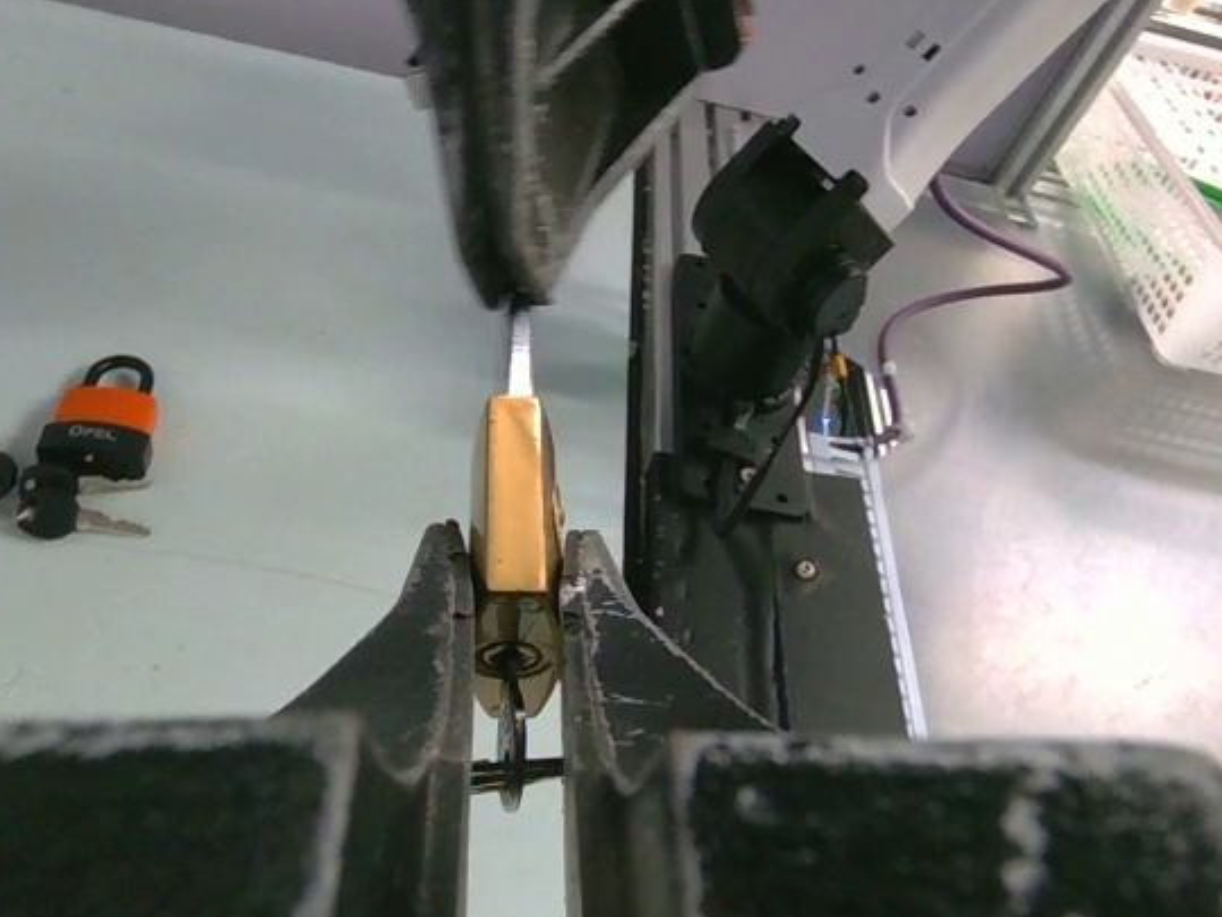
The width across the orange-and-black padlock works out to 1.7 inches.
The distance between the lens and the orange-and-black padlock is 16.8 inches.
